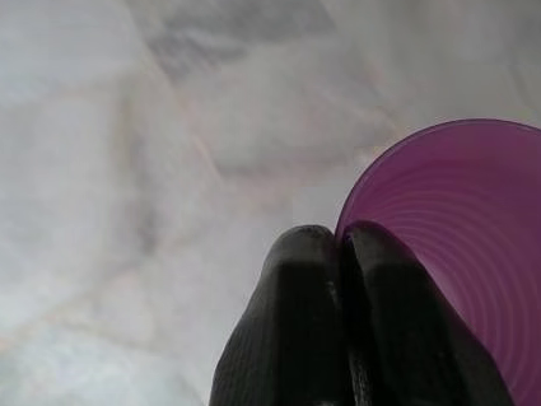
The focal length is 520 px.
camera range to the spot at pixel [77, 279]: 27.4 inches
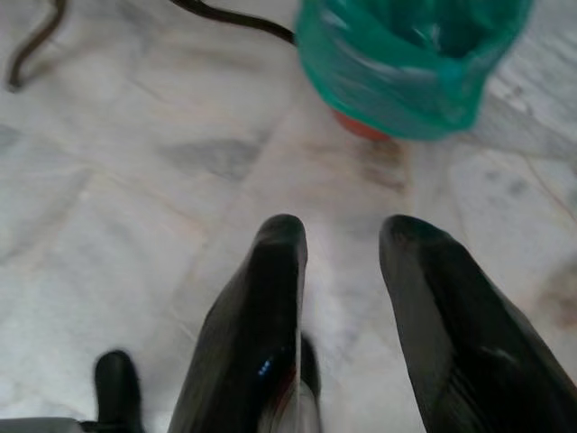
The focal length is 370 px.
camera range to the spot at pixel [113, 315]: 25.2 inches
